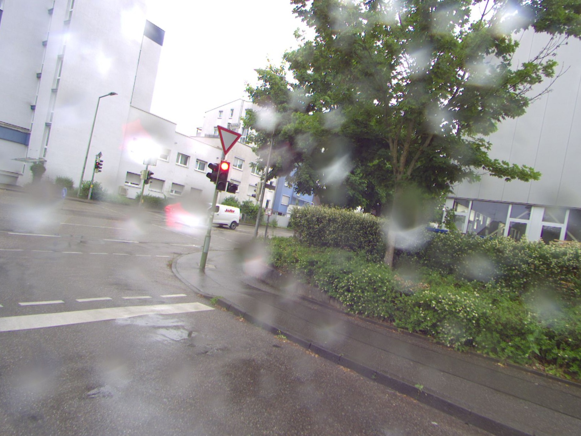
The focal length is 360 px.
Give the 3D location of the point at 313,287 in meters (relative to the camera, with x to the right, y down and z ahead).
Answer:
(0.50, 1.45, 7.67)

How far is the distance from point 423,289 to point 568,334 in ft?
7.09

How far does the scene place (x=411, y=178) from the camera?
8.09m

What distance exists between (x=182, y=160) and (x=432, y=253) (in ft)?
123

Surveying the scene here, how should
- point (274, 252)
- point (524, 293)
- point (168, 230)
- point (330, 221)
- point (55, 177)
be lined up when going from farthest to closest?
point (55, 177)
point (168, 230)
point (330, 221)
point (274, 252)
point (524, 293)

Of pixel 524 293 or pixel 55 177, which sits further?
pixel 55 177

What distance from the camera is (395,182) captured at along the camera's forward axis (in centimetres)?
885

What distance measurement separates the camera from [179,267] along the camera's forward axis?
33.8 ft

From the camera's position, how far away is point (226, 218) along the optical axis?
31.3 m

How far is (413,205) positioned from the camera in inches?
962

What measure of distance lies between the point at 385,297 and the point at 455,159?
326 cm

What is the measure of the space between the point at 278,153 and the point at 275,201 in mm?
38198

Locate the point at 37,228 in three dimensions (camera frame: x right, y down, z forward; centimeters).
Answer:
(-948, 39, 1378)

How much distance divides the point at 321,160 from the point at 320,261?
769cm

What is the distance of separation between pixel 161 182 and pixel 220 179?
7.83 meters

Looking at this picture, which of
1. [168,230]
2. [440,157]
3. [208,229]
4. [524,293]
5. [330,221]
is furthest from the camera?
[208,229]

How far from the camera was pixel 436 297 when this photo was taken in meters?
5.85

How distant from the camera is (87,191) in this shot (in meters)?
30.3

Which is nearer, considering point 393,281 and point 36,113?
point 393,281

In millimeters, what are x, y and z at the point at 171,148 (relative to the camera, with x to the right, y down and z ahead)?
(-12827, -7183, 39302)

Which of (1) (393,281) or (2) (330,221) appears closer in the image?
(1) (393,281)

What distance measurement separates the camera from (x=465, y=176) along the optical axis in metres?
8.08

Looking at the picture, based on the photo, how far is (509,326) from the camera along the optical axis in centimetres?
516
